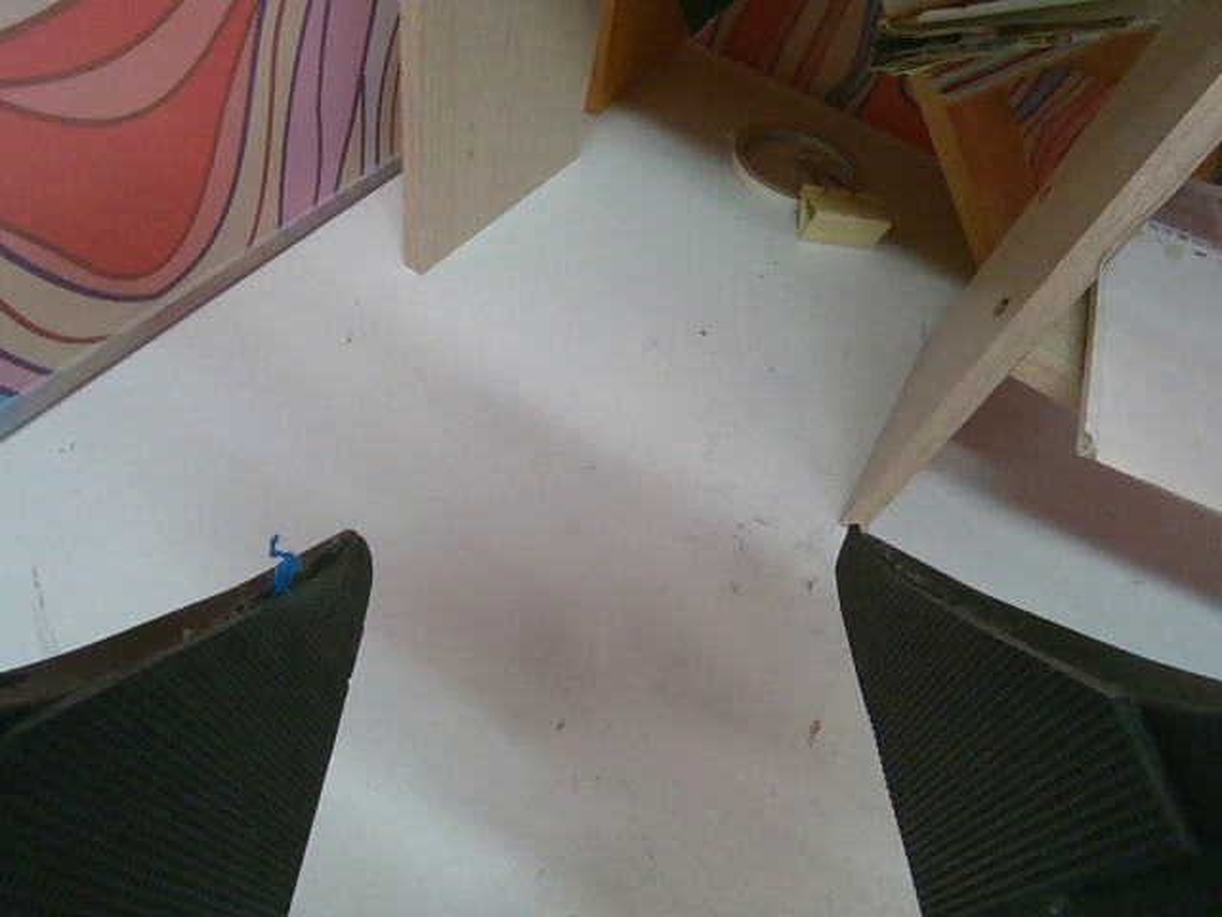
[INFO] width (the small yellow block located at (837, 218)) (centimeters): 3
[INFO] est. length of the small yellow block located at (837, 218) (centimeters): 6
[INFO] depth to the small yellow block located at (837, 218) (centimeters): 46
